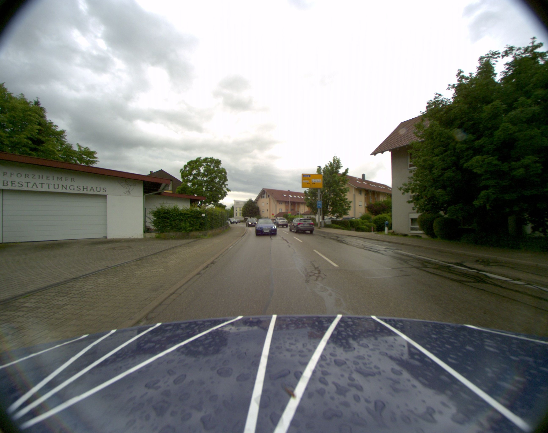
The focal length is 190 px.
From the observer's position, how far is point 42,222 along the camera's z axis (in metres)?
9.60

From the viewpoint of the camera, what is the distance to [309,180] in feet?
80.0

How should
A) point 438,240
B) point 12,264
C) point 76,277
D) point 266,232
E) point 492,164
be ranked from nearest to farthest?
1. point 76,277
2. point 12,264
3. point 492,164
4. point 438,240
5. point 266,232

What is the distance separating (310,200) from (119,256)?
26068 millimetres

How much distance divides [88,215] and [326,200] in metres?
26.7

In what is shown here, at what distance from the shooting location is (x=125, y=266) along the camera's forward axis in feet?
20.5

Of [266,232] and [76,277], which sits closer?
[76,277]

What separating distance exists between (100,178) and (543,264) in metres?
19.5

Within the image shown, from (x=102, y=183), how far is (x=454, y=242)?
2087 centimetres

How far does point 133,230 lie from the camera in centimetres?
1145

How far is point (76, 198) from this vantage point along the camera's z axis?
10266mm

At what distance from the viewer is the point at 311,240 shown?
13.4 m

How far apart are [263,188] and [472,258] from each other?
67837 millimetres

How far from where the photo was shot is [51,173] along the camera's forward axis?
9547mm

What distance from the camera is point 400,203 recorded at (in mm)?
17282

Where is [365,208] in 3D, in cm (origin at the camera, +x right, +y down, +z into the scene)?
(2200, -245, 4677)

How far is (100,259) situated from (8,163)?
22.9 feet

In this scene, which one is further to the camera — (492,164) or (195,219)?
(195,219)

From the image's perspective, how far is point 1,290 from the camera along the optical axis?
13.8ft

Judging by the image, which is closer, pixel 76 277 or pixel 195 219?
pixel 76 277

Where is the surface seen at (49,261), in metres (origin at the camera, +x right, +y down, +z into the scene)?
(-7.91, 1.48, 6.75)

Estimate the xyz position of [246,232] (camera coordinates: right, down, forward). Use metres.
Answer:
(-3.20, 1.49, 21.49)

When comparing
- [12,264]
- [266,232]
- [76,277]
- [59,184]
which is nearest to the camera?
[76,277]
